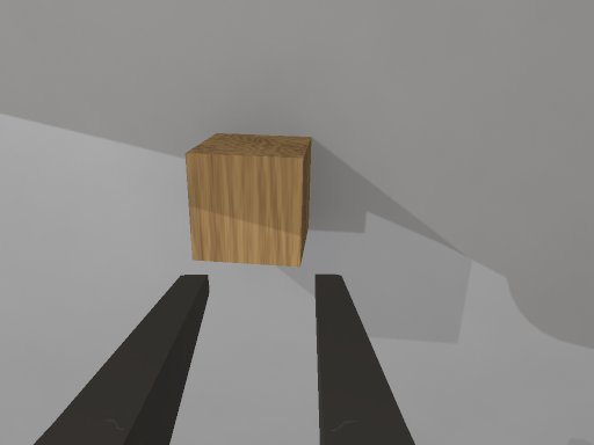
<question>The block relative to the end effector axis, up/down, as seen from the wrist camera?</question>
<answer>up by 0.006 m</answer>
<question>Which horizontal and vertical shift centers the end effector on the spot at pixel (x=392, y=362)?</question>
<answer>right by 0.048 m, then down by 0.079 m</answer>
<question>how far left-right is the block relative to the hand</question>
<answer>left by 0.007 m</answer>
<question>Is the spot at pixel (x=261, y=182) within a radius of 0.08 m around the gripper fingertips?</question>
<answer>yes</answer>
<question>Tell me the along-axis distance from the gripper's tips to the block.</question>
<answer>roughly 0.037 m</answer>
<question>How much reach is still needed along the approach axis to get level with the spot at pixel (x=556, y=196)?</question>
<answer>roughly 0.063 m</answer>
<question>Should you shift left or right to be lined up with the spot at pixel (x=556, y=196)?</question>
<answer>right</answer>
